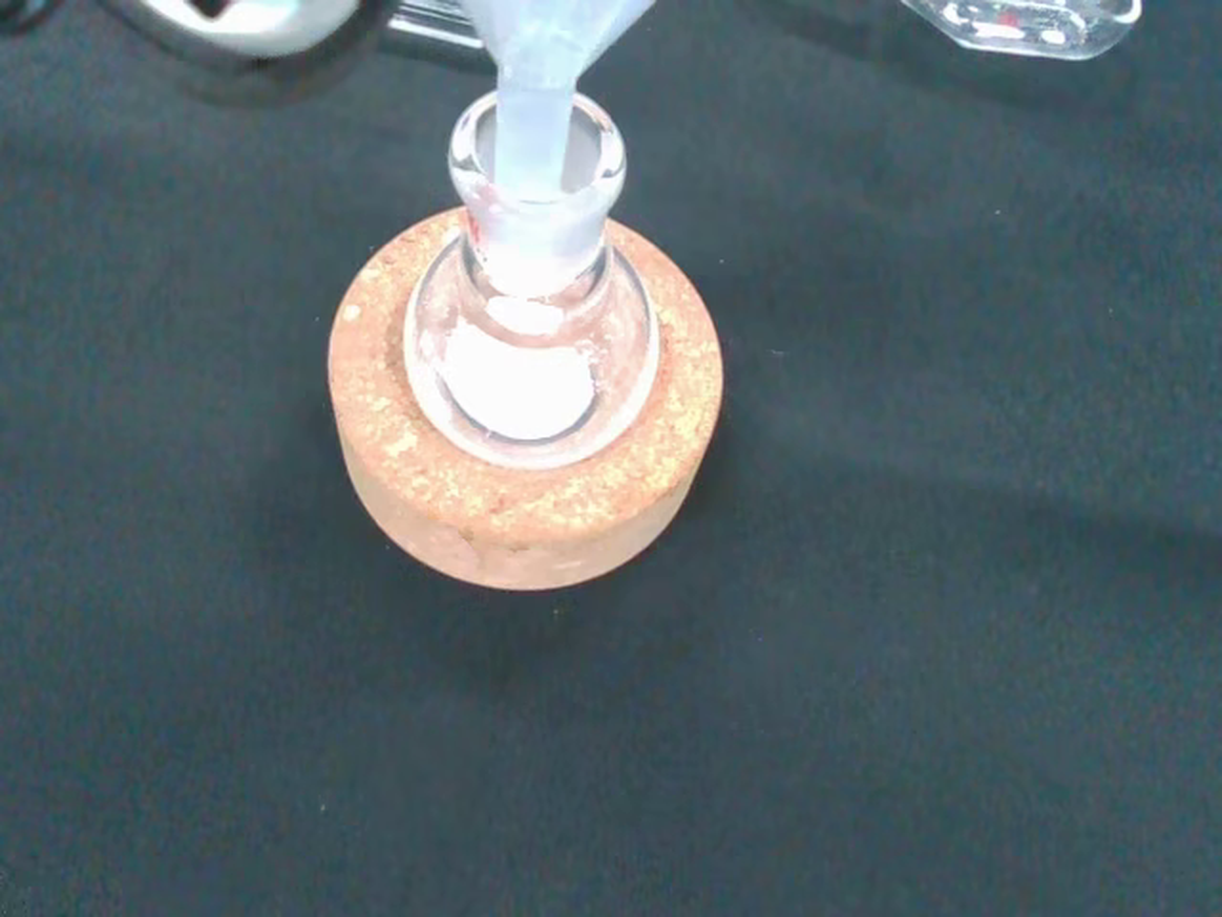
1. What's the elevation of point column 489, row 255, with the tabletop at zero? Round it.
Approximately 0.07 m
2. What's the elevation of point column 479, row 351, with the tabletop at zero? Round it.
Approximately 0.04 m
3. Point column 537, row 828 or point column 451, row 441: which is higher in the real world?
Point column 451, row 441
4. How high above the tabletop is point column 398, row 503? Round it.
Approximately 0.02 m
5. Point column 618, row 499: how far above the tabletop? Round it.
Approximately 0.03 m
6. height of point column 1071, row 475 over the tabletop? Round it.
Approximately 0.00 m
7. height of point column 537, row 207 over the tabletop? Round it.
Approximately 0.08 m
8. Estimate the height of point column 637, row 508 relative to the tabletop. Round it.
Approximately 0.03 m
